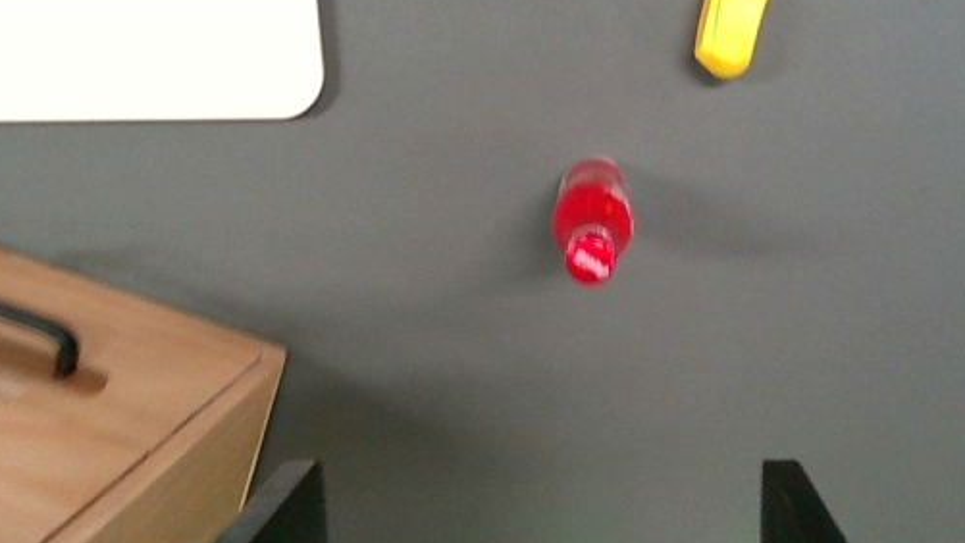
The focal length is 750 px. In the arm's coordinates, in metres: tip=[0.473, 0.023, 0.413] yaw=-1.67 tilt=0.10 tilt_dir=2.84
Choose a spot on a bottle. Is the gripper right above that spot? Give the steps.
Bottle: at (592, 224)
Where the gripper would land: (576, 195)
Error right in the image: about 0.009 m
Error up in the image: about -0.009 m
Image right, in the arm's axes = (cos(yaw), sin(yaw)) = (cos(-1.67), sin(-1.67)) = (-0.099, -0.995)
Image up, in the arm's axes = (-sin(yaw), cos(yaw)) = (0.995, -0.099)
Move = error right * image right + error up * image up = 0.009 * (-0.099, -0.995) + (-0.009) * (0.995, -0.099) = (-0.010, -0.008) m
New position = tip + move = (0.473, 0.023) + (-0.010, -0.008) = (0.463, 0.015) m
Length of the move = sqrt((-0.010)^2 + (-0.008)^2) = 0.013 m
Lined up (within 0.02 m)? 0.013 < 0.02, so yes
